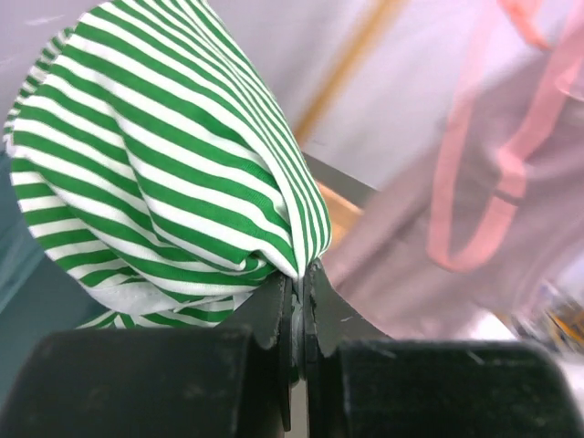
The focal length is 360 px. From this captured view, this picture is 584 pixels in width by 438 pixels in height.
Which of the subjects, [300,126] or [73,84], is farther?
[300,126]

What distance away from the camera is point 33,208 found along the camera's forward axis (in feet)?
0.37

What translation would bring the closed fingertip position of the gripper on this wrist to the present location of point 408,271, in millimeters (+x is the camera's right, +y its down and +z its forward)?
(124, 39, 249)

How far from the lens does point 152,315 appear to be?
128 millimetres

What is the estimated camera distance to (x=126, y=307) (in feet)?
0.41

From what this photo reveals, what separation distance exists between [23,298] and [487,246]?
0.49m

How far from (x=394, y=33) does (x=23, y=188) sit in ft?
1.71

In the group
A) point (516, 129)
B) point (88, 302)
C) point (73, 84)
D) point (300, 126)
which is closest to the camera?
point (73, 84)

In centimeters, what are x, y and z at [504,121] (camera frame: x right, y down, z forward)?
(17.3, -8.2, 29.5)

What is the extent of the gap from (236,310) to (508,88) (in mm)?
303

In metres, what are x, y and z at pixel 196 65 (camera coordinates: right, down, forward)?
(-0.033, -0.051, 0.117)

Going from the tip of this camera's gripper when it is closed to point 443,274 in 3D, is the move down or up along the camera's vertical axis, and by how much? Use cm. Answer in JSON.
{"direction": "down", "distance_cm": 3.7}

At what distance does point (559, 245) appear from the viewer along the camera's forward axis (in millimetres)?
279

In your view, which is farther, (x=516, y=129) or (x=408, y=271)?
(x=408, y=271)

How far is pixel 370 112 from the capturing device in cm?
61.4

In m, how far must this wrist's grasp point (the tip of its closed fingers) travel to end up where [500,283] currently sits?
0.23

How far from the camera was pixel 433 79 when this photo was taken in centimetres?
54.7

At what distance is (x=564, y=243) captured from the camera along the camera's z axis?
27.7 cm

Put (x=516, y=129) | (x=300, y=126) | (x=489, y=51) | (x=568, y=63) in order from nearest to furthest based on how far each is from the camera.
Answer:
1. (x=568, y=63)
2. (x=516, y=129)
3. (x=300, y=126)
4. (x=489, y=51)

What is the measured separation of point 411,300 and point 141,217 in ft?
1.21

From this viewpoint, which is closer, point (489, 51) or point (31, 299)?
point (31, 299)

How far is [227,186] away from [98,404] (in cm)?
8.5

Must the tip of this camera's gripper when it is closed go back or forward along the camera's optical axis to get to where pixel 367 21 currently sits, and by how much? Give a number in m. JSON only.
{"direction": "forward", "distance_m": 0.123}

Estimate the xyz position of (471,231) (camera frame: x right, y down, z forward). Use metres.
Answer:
(0.168, 0.011, 0.341)

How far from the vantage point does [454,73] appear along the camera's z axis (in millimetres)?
530

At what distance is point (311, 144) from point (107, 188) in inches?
23.78

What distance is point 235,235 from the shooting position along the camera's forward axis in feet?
0.35
